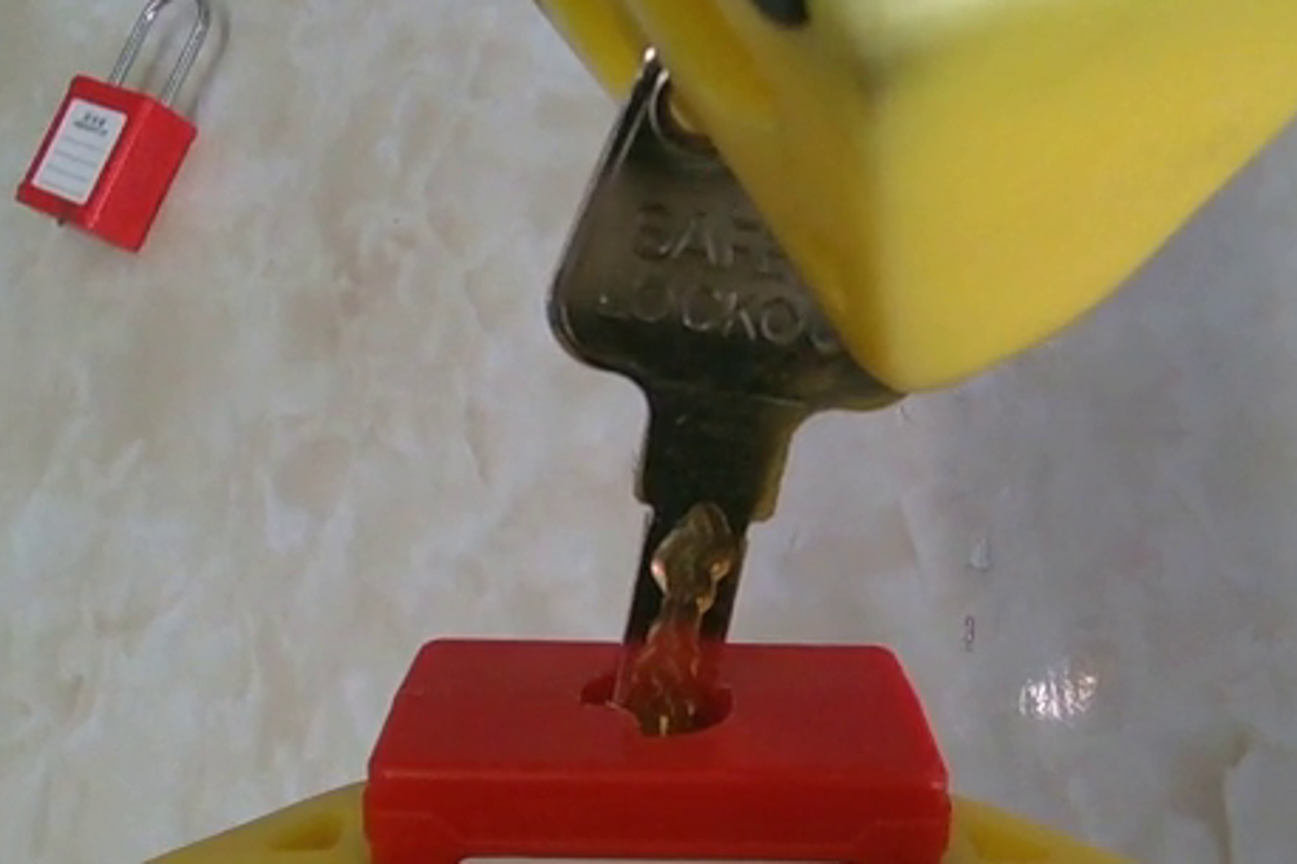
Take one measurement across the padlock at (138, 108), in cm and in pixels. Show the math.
True size ≈ 4.1 cm
Edge pixels: (75, 79), (193, 134)
Size in the image = √((193 - 75)² + (134 - 79)²) = 130 px
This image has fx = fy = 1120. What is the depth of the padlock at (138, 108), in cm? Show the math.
Depth = focal length · true size / size in the image = 1120 · 4.1 / 130 = 35.3 cm
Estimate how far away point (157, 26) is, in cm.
37.1
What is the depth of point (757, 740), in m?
0.07
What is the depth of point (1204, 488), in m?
0.22
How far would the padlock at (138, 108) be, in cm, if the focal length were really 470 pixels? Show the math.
Depth = focal length · true size / size in the image = 470 · 4.1 / 130 = 14.8 cm
